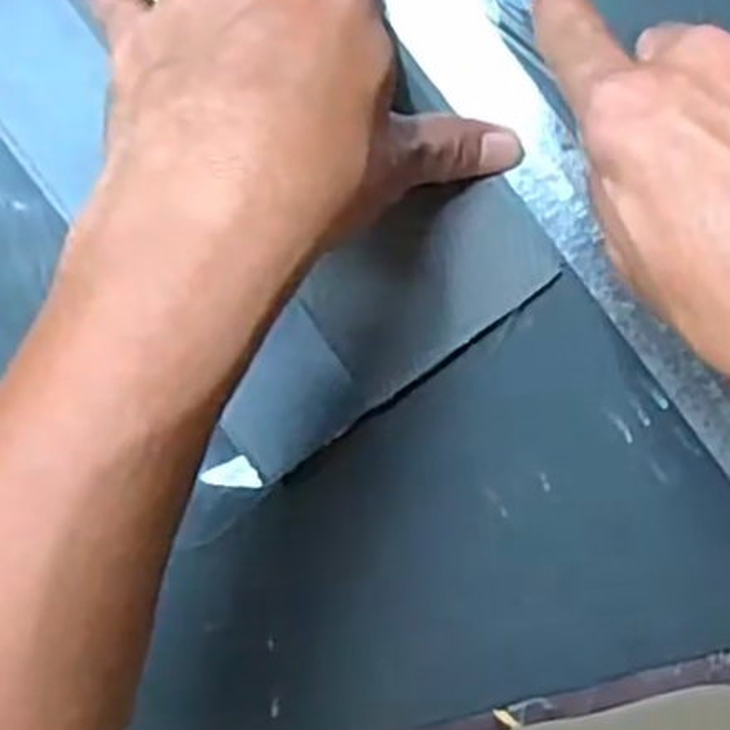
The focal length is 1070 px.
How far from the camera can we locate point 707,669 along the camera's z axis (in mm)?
379

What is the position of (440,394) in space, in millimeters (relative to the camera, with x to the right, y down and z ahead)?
(28, 10, 382)

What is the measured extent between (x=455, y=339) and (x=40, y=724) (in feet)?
0.598

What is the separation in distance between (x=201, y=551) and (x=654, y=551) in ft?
0.523

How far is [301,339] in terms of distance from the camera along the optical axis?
0.386m

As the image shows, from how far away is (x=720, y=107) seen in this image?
0.248 meters

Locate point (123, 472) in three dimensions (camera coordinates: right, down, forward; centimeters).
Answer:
(-5.3, 2.4, 26.0)

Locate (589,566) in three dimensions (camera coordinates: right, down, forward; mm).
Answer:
(81, 72, 380)

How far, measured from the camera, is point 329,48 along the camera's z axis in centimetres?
29.2

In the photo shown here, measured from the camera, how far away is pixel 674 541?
375 millimetres

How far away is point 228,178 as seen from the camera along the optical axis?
267 millimetres

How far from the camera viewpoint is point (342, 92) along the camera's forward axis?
288 mm

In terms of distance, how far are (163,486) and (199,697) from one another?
0.527 ft

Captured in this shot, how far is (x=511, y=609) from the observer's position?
1.262ft

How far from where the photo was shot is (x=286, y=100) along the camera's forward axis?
27.9cm
